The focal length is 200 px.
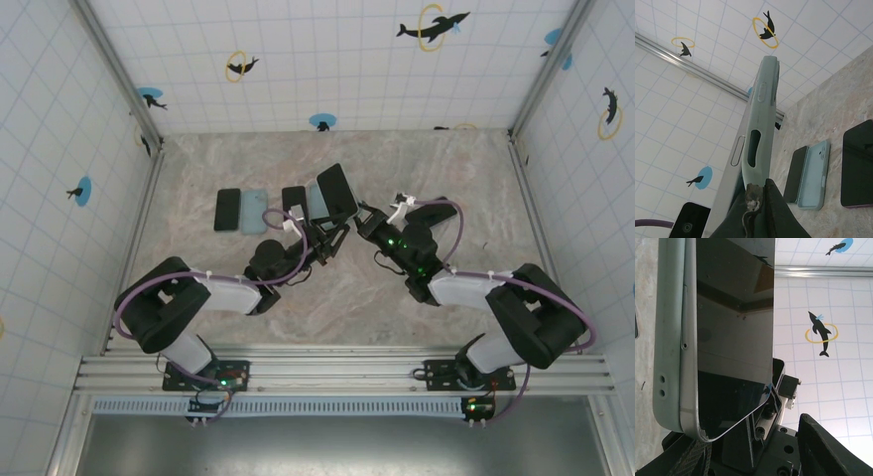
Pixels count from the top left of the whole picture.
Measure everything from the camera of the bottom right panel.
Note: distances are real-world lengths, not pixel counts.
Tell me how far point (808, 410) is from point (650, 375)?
52.1 centimetres

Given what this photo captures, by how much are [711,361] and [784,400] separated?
14.9cm

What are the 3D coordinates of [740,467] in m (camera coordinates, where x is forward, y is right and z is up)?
(0.113, -0.008, -0.065)

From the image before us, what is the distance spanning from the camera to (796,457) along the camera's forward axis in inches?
5.20

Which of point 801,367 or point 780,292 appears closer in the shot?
point 801,367

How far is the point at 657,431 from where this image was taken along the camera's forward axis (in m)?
0.524

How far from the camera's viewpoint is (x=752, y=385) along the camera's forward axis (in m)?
0.099

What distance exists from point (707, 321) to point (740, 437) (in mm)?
74

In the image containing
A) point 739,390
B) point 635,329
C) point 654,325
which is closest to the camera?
point 739,390

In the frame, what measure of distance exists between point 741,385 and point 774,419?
2.77 inches

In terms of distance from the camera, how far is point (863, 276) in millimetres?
805

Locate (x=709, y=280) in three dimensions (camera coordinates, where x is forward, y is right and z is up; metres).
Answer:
(0.064, -0.015, 0.025)

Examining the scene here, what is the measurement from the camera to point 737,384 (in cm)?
8.5

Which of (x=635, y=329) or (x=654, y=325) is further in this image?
(x=654, y=325)

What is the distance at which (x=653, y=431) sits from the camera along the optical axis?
498 mm

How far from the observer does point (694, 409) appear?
0.197ft

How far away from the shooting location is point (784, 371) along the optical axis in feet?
0.683

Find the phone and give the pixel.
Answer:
[733, 337]
